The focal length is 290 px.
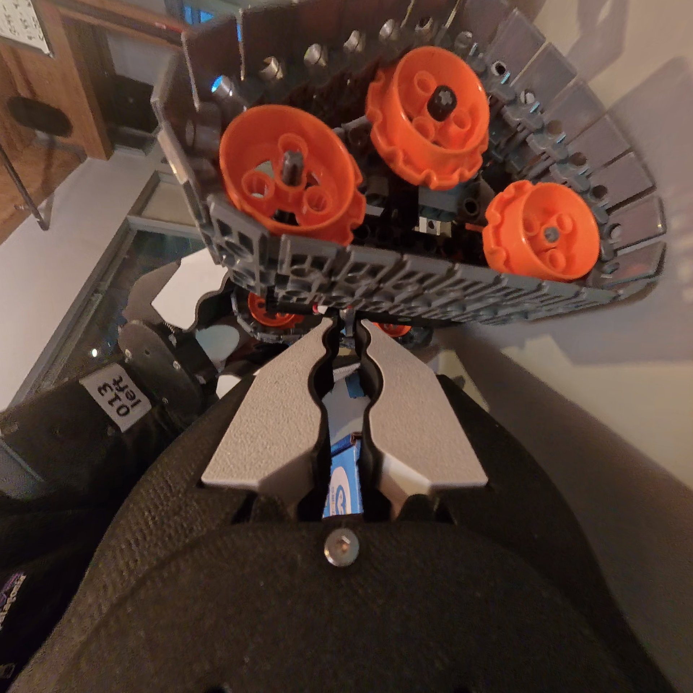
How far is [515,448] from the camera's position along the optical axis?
2.80 inches

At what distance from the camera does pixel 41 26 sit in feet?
2.754

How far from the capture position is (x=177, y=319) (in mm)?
169

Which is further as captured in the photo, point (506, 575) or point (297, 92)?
point (297, 92)

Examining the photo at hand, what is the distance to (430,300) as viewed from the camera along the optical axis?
0.084 metres

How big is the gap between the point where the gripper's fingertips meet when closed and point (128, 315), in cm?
14.3

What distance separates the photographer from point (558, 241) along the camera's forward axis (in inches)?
3.50

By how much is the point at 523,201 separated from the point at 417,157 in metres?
0.033

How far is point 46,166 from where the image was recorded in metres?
2.822

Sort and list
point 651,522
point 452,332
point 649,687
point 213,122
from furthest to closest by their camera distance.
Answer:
point 452,332
point 651,522
point 213,122
point 649,687

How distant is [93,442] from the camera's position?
0.534ft

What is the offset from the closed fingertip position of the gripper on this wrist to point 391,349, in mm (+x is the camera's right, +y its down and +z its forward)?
(16, 16, -46)

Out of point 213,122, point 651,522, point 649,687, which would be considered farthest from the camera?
point 651,522

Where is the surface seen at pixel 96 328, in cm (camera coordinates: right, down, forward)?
(-198.3, -14.4, 230.4)

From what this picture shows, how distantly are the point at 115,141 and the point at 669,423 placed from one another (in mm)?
5023

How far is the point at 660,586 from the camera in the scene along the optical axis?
3.08 inches

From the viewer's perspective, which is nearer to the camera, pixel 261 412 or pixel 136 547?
pixel 136 547

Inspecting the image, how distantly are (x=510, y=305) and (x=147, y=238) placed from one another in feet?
12.353

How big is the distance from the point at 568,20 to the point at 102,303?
10.197 feet

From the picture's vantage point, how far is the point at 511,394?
12.9cm

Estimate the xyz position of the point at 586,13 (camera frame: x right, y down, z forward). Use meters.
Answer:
(0.091, -0.126, 0.110)

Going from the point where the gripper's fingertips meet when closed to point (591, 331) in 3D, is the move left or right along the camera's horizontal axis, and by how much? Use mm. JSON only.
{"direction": "right", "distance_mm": 84}

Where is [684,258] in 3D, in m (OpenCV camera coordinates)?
(0.092, -0.024, 0.079)

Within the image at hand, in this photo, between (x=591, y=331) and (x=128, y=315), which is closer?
(x=591, y=331)

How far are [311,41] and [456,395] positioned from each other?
0.315 ft

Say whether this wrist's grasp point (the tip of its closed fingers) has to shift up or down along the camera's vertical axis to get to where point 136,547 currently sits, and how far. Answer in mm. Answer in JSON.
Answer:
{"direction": "down", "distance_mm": 51}

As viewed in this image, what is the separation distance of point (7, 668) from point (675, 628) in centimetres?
25.1
